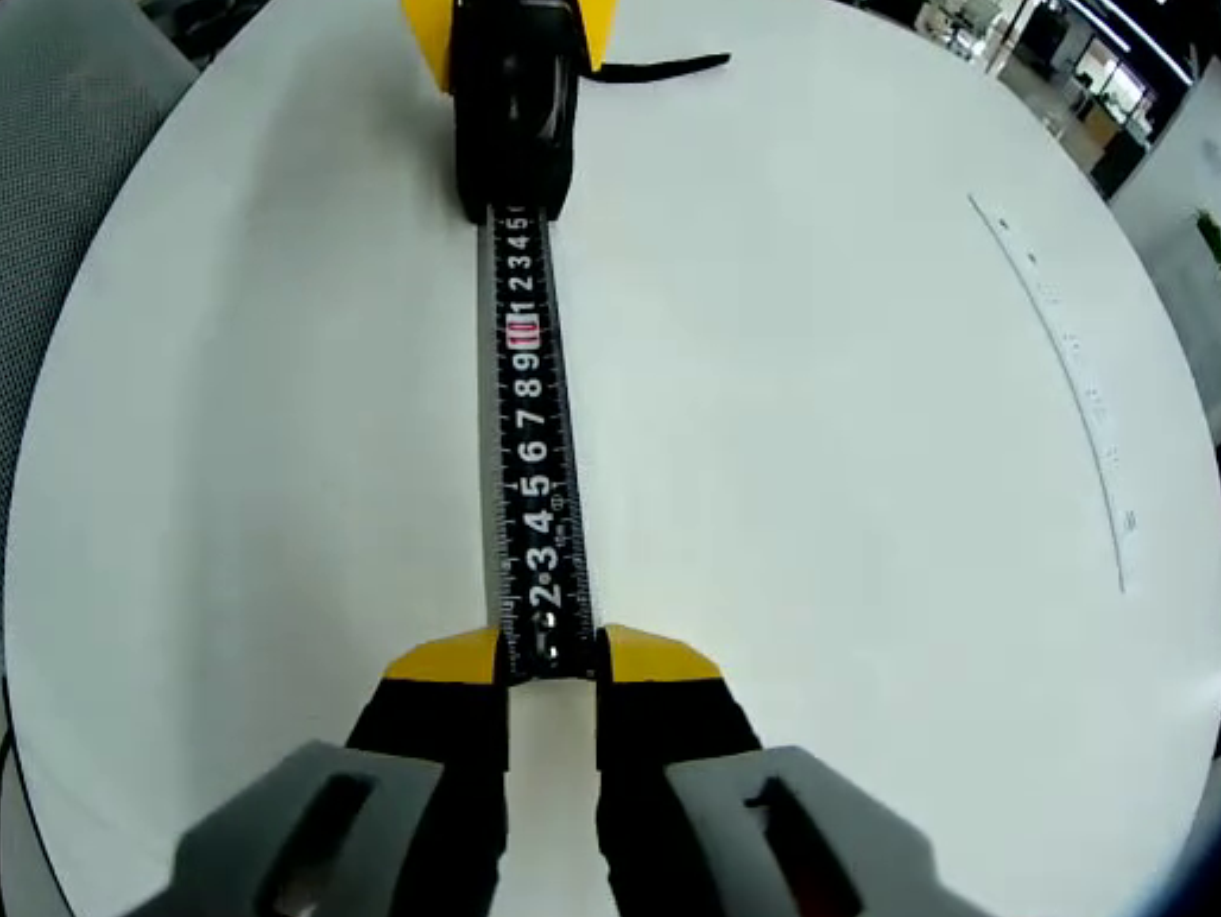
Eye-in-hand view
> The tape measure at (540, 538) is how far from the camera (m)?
0.123 metres.
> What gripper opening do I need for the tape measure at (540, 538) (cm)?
2.1 centimetres.
